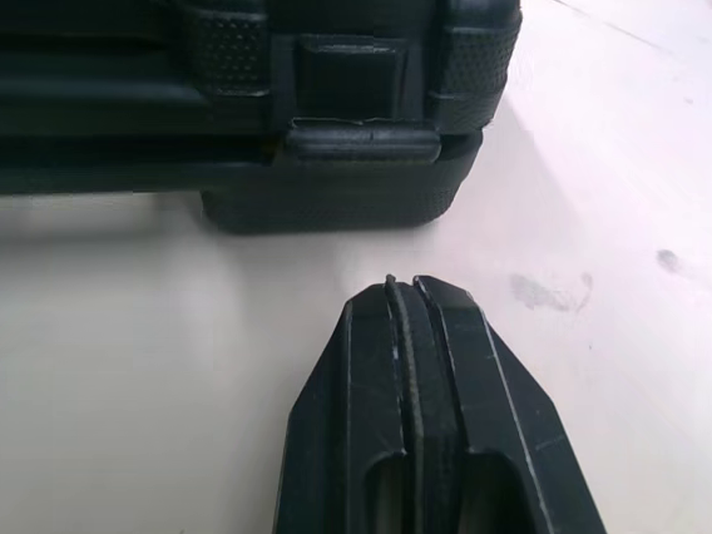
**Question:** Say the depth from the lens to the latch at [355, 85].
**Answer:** 89 mm.

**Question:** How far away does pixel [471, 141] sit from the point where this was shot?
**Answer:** 106 mm.

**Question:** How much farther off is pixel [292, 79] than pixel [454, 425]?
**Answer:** 27 mm.

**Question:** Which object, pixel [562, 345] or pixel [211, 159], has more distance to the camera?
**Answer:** Pixel [562, 345].

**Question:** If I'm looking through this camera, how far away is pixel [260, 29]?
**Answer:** 78 mm.

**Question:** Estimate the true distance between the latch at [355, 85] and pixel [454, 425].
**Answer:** 61 mm.

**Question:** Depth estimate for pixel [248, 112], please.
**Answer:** 86 mm.

